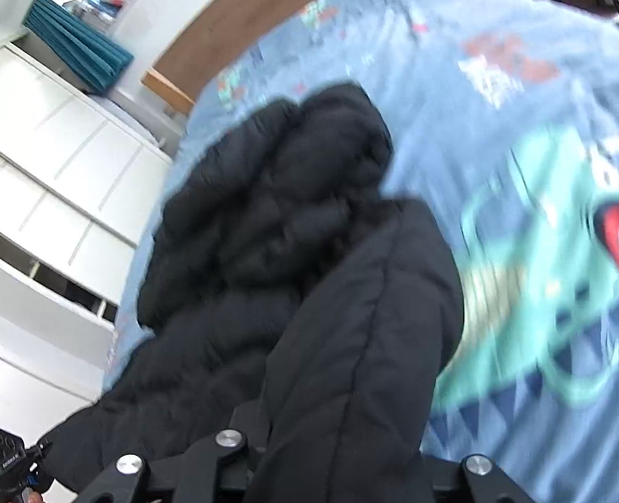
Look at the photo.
Q: I need to know if the green cartoon dinosaur at (569, 272) is closer than 0.09m to the camera.
A: no
Q: In this picture, how far from the camera is pixel (40, 275)? (in metres)
A: 1.057
Q: How far back from the lens is pixel (202, 103)? (in metres)
A: 1.575
Q: the light blue cover at (547, 107) further than 0.39m from cam
A: no
Q: Pixel (252, 343) or pixel (228, 13): which one is nearer the camera?
A: pixel (252, 343)
Q: Would pixel (339, 121) be farther from the viewpoint than pixel (212, 455)?
A: yes
Q: What's the distance to pixel (230, 167) from the camera position? (in metres)
A: 0.373
